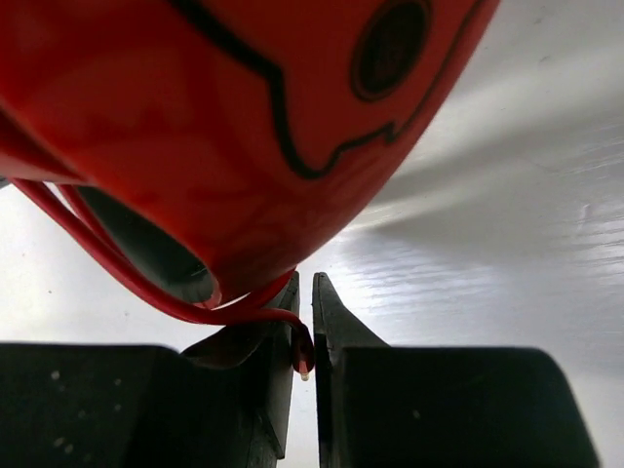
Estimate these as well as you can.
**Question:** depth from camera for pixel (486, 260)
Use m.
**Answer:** Pixel (486, 260) has a depth from the camera of 0.148 m.

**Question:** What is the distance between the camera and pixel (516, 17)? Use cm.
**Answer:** Along the camera's viewing axis, pixel (516, 17) is 11.7 cm out.

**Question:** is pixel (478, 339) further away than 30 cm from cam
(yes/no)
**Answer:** No

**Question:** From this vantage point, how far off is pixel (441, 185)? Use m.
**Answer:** In this image, the depth of pixel (441, 185) is roughly 0.145 m.

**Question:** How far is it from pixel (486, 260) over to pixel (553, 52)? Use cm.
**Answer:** The straight-line distance between pixel (486, 260) and pixel (553, 52) is 7.4 cm.

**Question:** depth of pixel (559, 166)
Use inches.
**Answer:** The depth of pixel (559, 166) is 5.0 in.

